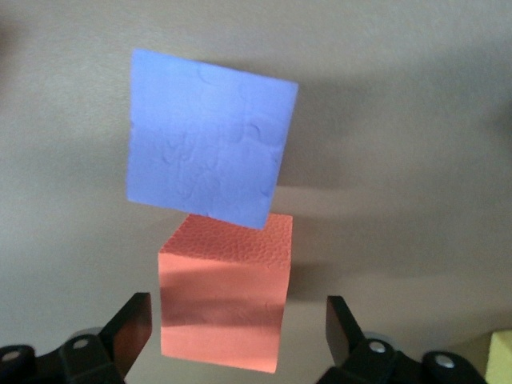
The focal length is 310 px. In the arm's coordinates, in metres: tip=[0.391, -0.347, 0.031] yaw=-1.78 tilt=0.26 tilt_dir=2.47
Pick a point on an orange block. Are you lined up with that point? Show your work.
Orange block: pixel (225, 271)
Where the gripper would land: (239, 312)
Offset right in the image: about -0.002 m
Offset up in the image: about 0.037 m
Image right, in the arm's axes = (cos(yaw), sin(yaw)) = (cos(-1.78), sin(-1.78)) = (-0.208, -0.978)
Image up, in the arm's axes = (-sin(yaw), cos(yaw)) = (0.978, -0.208)
Move = offset right * image right + offset up * image up = -0.002 * (-0.208, -0.978) + 0.037 * (0.978, -0.208) = (0.037, -0.006) m
Target = tip + move = (0.391, -0.347) + (0.037, -0.006) = (0.428, -0.353) m
Length of the move = sqrt(0.037^2 + (-0.006)^2) = 0.037 m
Lined up (within 0.02 m)? 0.037 >= 0.02, so no
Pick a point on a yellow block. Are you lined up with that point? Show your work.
Yellow block: pixel (497, 350)
Where the gripper would land: (239, 312)
Offset right in the image: about 0.155 m
Offset up in the image: about -0.044 m
Image right, in the arm's axes = (cos(yaw), sin(yaw)) = (cos(-1.78), sin(-1.78)) = (-0.208, -0.978)
Image up, in the arm's axes = (-sin(yaw), cos(yaw)) = (0.978, -0.208)
Move = offset right * image right + offset up * image up = 0.155 * (-0.208, -0.978) + (-0.044) * (0.978, -0.208) = (-0.075, -0.142) m
Target = tip + move = (0.391, -0.347) + (-0.075, -0.142) = (0.316, -0.489) m
Length of the move = sqrt((-0.075)^2 + (-0.142)^2) = 0.161 m
Lined up (within 0.02 m)? 0.161 >= 0.02, so no
